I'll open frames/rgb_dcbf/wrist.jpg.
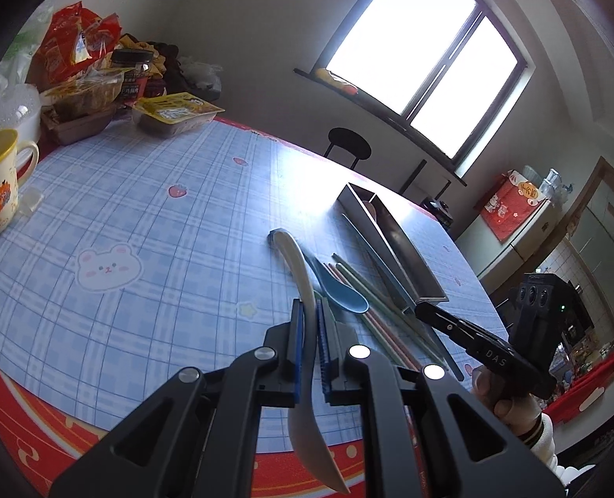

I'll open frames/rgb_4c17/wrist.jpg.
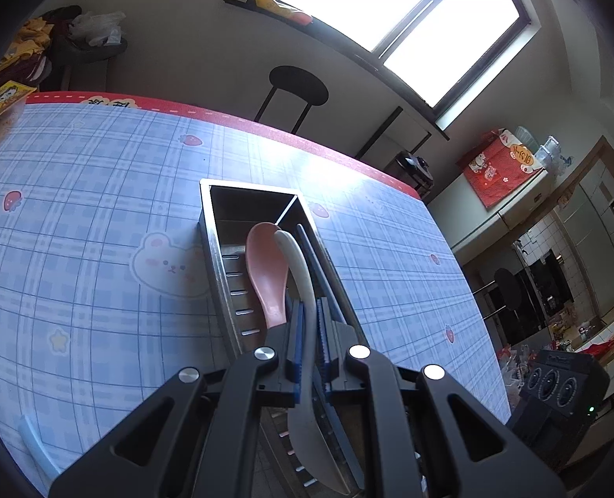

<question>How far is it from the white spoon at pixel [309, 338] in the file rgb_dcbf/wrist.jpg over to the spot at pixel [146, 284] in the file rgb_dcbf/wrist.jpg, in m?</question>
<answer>approx. 0.154 m</answer>
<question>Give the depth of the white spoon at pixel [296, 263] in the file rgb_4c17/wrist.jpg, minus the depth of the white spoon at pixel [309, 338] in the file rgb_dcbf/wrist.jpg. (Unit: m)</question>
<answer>0.027 m</answer>
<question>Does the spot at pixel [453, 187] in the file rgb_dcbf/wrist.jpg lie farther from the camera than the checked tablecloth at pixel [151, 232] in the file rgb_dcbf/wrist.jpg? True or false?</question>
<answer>true</answer>
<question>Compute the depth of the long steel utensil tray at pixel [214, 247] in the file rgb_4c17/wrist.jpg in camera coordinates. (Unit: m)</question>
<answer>approx. 0.144 m</answer>
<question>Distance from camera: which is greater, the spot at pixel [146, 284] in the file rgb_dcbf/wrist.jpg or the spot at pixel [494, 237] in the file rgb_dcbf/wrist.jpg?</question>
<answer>the spot at pixel [494, 237] in the file rgb_dcbf/wrist.jpg</answer>
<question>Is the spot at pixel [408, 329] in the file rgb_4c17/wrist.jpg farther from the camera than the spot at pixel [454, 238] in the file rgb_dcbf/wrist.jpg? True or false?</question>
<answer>false</answer>
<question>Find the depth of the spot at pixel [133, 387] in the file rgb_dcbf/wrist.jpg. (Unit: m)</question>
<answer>approx. 0.112 m</answer>
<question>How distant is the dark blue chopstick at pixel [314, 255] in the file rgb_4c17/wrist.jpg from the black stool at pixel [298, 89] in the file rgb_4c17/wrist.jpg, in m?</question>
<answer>approx. 0.846 m</answer>
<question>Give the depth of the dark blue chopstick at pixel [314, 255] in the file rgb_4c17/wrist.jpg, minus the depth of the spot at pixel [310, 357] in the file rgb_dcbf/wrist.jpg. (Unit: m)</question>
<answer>0.097 m</answer>
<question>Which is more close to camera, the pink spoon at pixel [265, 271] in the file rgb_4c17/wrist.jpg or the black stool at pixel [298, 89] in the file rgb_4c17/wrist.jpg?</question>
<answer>the pink spoon</answer>
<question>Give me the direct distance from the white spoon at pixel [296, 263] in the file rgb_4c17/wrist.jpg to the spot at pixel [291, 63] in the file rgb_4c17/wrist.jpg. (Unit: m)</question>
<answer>approx. 1.055 m</answer>
